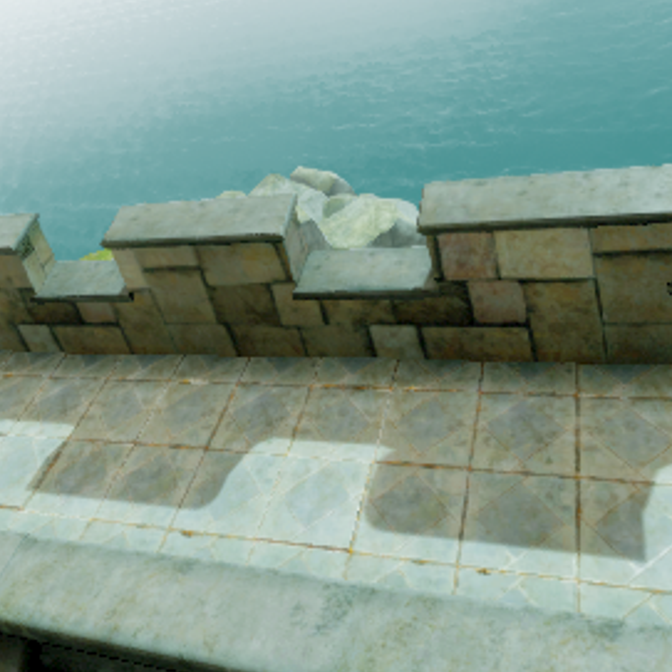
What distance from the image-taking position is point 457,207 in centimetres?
794

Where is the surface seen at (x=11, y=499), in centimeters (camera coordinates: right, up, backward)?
(-358, -173, -891)

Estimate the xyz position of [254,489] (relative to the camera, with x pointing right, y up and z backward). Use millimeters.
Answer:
(-854, -1444, -8326)

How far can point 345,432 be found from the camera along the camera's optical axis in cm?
865

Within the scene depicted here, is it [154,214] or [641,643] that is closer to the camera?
[641,643]

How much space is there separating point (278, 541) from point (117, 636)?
1.68 meters

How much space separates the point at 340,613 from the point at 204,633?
3.47ft

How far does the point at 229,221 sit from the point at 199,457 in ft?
8.32

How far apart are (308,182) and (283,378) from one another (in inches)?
1099

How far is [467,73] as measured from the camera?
244 feet

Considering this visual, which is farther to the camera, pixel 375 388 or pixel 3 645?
pixel 375 388

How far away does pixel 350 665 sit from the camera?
6167mm

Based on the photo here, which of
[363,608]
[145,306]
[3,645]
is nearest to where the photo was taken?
[363,608]

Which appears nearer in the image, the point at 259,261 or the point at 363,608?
the point at 363,608

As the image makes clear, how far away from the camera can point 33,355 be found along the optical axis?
1092cm

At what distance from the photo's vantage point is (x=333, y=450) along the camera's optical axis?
335 inches

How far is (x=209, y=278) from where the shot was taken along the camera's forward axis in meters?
9.20

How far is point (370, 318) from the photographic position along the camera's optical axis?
8979 millimetres

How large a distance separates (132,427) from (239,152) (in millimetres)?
59741

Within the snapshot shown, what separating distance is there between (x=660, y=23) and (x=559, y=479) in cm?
6964

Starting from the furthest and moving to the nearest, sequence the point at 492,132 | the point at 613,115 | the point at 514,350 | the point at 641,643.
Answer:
the point at 613,115, the point at 492,132, the point at 514,350, the point at 641,643

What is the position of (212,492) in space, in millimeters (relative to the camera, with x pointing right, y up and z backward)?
(-1289, -1497, -8415)

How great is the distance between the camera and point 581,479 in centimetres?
764
